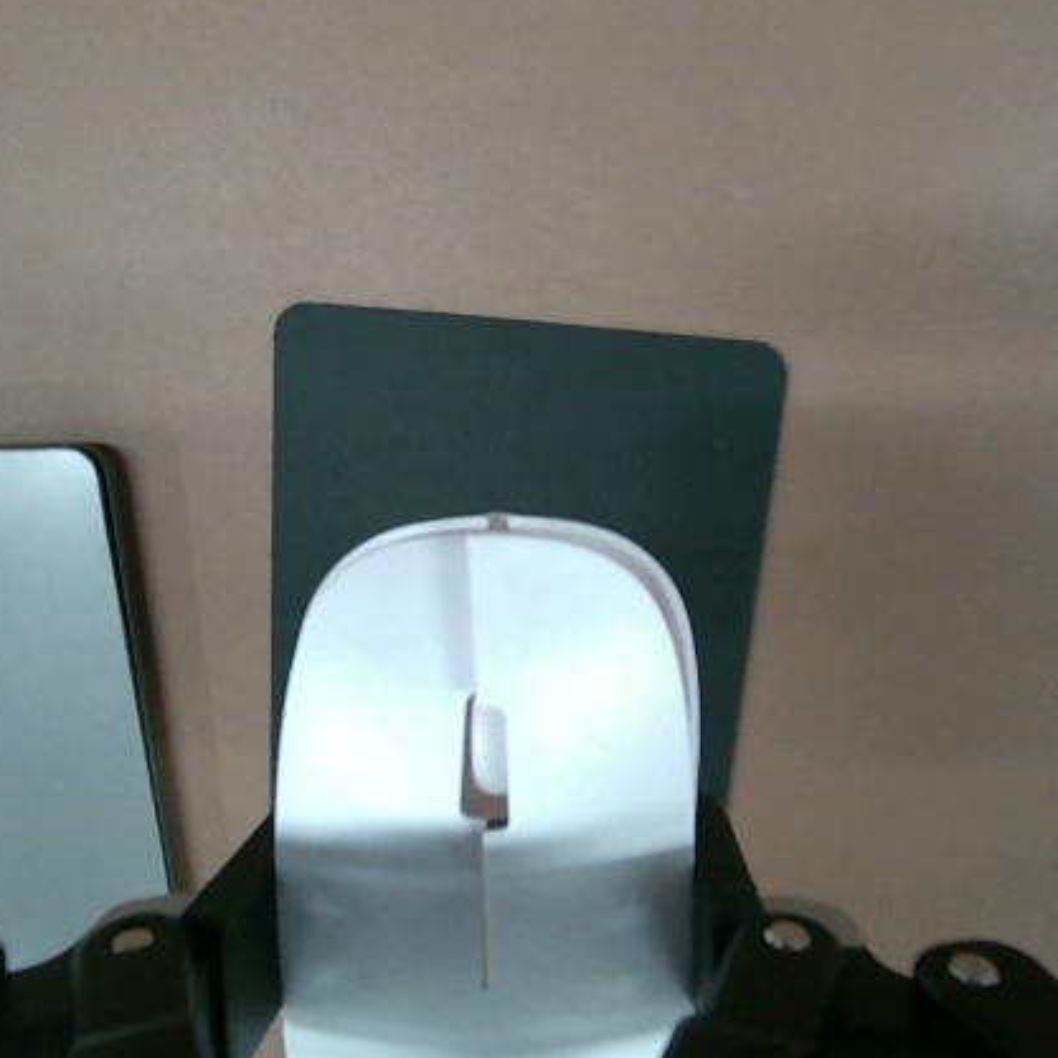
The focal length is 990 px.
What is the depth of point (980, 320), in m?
0.295
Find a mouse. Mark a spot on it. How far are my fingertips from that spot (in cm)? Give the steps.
Where the fingertips would meet: at (497, 875), depth: about 16.4 cm
Mouse: at (485, 772), depth: about 13.1 cm
Ahead = object depth - fingertip depth = 13.1 - 16.4 = -3.3 cm
Right of the fingertips: about 0.1 cm
Down from the fingertips: about -2.6 cm
Total distance = sqrt(ahead^2 + right^2 + down^2) = sqrt((-3.3)^2 + 0.1^2 + (-2.6)^2) = 4.2 cm
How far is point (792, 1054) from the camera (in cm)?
9.0
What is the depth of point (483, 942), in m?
0.130
